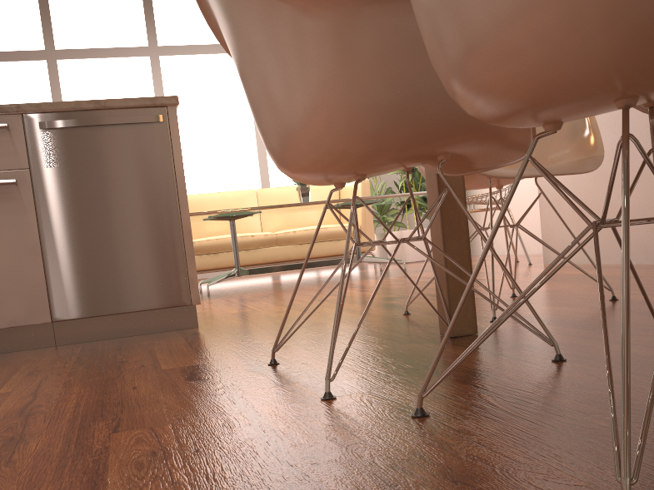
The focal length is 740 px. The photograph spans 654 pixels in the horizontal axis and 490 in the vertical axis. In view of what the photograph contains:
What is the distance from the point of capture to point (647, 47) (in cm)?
76

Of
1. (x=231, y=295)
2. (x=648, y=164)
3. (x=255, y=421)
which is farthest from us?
(x=231, y=295)

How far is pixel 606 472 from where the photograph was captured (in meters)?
0.79

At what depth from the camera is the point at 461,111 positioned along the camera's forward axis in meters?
1.42

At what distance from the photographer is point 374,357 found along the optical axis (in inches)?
68.0

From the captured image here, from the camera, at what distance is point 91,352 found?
2434mm

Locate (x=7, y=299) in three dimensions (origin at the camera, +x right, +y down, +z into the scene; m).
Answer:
(-1.18, 0.20, 2.70)

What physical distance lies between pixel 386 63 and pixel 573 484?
0.84 meters

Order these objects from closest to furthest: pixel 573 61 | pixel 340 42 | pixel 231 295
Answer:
pixel 573 61 → pixel 340 42 → pixel 231 295

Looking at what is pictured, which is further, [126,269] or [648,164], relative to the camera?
[126,269]

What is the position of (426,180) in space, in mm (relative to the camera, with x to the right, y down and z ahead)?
(264, -170, 1965)

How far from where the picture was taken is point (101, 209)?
2.79 m

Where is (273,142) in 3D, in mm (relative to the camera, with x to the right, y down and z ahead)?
(-108, -206, 1513)

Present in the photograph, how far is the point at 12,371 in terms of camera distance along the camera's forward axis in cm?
216

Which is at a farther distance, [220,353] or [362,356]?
[220,353]

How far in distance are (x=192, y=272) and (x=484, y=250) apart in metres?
1.97

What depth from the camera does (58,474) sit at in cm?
101

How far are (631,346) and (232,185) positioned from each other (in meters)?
6.81

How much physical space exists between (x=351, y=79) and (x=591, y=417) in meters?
0.72

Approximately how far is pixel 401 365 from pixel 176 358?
77 centimetres

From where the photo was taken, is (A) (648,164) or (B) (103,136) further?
(B) (103,136)

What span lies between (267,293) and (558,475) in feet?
12.7

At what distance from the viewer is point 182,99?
26.1 feet
